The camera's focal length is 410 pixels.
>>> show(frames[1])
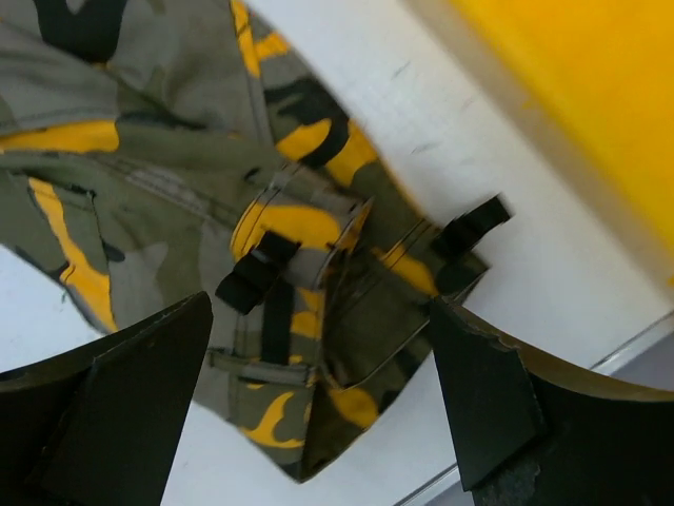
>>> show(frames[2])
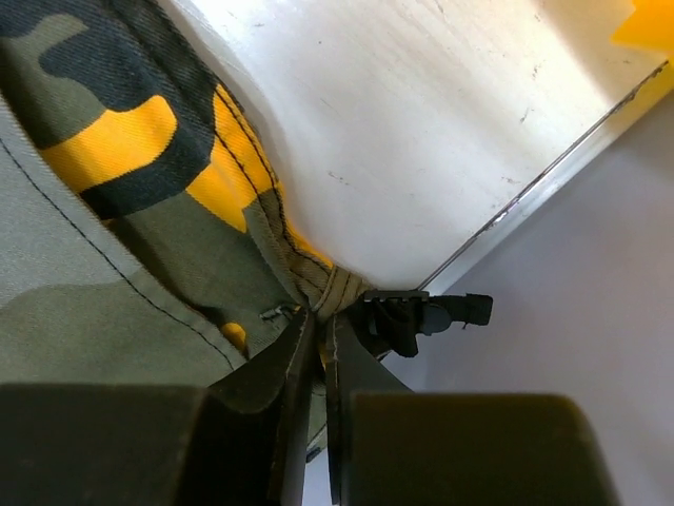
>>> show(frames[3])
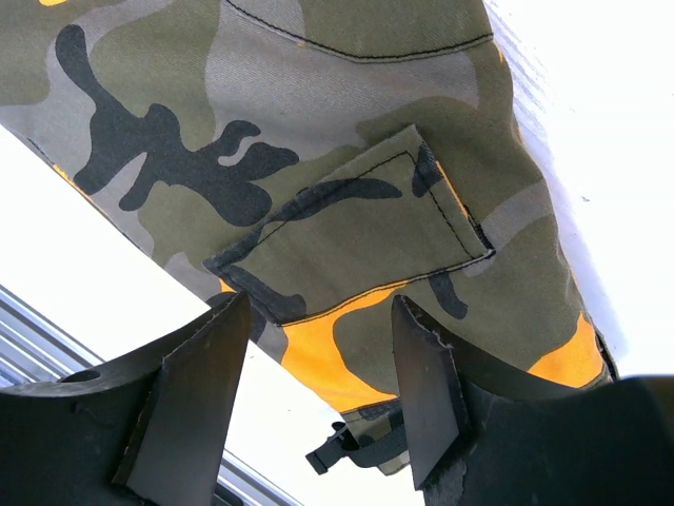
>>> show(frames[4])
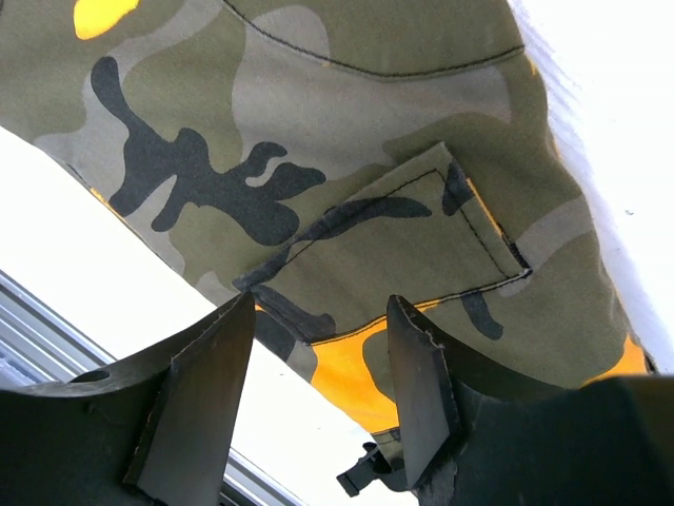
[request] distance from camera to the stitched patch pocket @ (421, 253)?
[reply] 0.163 metres.
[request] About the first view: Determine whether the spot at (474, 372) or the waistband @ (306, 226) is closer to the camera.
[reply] The spot at (474, 372).
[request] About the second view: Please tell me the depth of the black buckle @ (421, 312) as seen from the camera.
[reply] 0.142 metres.
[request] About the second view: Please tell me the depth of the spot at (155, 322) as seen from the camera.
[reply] 0.130 metres.
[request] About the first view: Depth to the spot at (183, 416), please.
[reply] 0.125 metres.
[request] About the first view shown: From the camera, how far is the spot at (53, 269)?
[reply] 0.250 metres.
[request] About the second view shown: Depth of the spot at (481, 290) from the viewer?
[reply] 0.170 metres.
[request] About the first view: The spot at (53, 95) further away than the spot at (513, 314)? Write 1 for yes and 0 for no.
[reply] 0
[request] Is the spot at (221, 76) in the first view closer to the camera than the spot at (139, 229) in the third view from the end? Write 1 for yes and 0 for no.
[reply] 0
